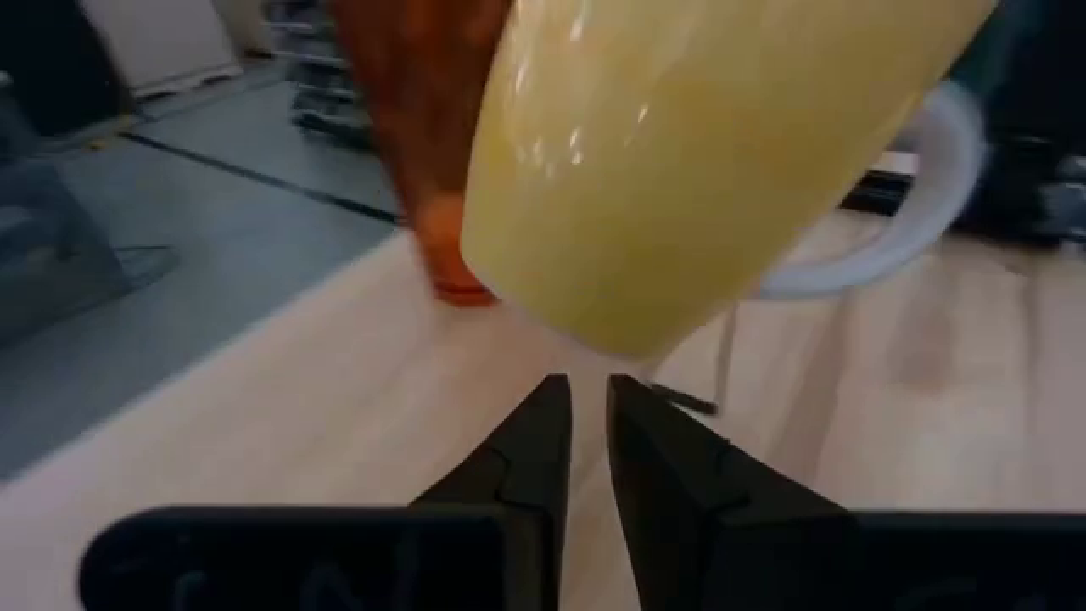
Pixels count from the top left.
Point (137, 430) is 0.00m above the table.
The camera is 0.17m above the table.
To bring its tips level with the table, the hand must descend 0.09m.
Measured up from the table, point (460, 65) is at 0.12m.
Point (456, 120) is 0.10m above the table.
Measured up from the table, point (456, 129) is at 0.09m.
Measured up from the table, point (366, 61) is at 0.12m.
